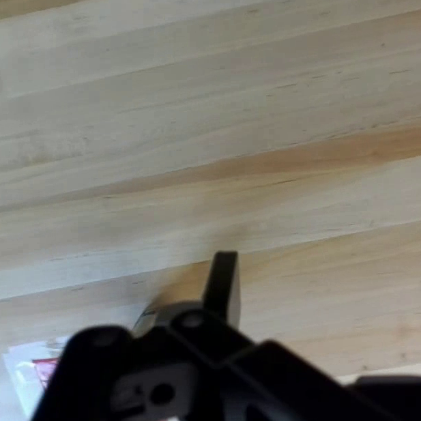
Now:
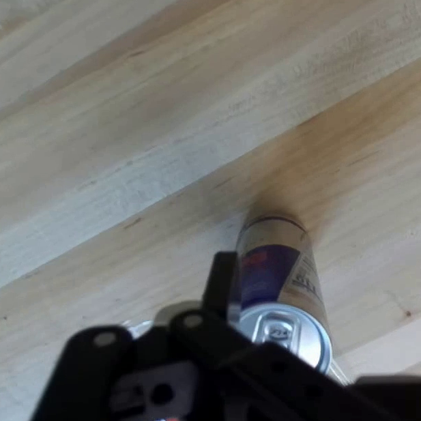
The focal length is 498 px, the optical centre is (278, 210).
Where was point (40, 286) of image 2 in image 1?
[7, 309]
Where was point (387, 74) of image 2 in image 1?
[252, 251]
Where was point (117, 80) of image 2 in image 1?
[92, 208]
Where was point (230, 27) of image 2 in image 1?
[167, 200]
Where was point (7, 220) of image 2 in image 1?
out of view
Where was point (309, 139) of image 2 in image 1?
[197, 273]
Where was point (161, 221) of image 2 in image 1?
[95, 293]
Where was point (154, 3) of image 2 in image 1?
[126, 174]
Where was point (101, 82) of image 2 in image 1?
[82, 206]
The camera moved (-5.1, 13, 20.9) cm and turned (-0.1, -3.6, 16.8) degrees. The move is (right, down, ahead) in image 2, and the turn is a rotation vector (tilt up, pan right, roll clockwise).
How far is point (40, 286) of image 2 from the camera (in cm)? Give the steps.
Same point in image 1: (7, 309)
Lens distortion: small
Without the rotation = (7, 309) rotated by (0.1, 3.6, -16.8) degrees = (84, 373)
Parallax in y = 373 − 286 = 87 px
Pixels from centre = 373 − 210 = 163 px
Depth = (focal length × move down − pixels from centre × move ahead) / parallax = (498 × 13 − 163 × 20.9) / 87 = (6474 − 3406.7) / 87 = 3067.3 / 87 = 35.3 cm
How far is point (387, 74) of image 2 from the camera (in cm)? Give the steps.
Same point in image 1: (252, 251)
Lens distortion: small
Without the rotation = (252, 251) rotated by (0.1, 3.6, -16.8) degrees = (296, 251)
Parallax in y = 251 − 74 = 177 px
Pixels from centre = 251 − 210 = 41 px
Depth = (focal length × move down − pixels from centre × move ahead) / parallax = (498 × 13 − 41 × 20.9) / 177 = (6474 − 856.9) / 177 = 5617.1 / 177 = 31.7 cm
